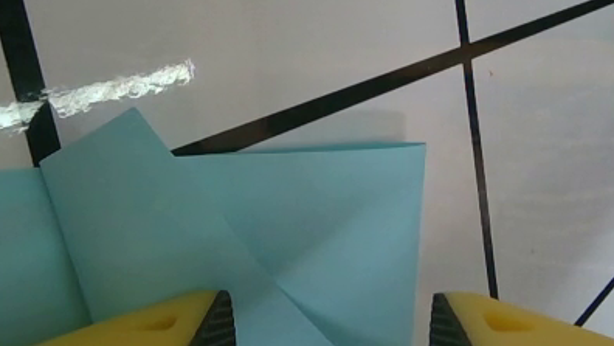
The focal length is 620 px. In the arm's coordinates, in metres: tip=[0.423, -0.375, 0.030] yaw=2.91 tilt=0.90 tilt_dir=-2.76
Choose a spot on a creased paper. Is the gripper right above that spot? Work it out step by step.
Creased paper: at (295, 216)
Going straight down, the gripper lands at: (262, 294)
Error right in the image ≈ 0.008 m
Error up in the image ≈ 0.012 m
Image right, in the arm's axes = (cos(yaw), sin(yaw)) = (cos(2.91), sin(2.91)) = (-0.973, 0.230)
Image up, in the arm's axes = (-sin(yaw), cos(yaw)) = (-0.230, -0.973)
Move = error right * image right + error up * image up = 0.008 * (-0.973, 0.230) + 0.012 * (-0.230, -0.973) = (-0.011, -0.010) m
New position = tip + move = (0.423, -0.375) + (-0.011, -0.010) = (0.412, -0.385) m
Distance to move = sqrt((-0.011)^2 + (-0.010)^2) = 0.015 m
Lined up (within 0.02 m)? 0.015 < 0.02, so yes
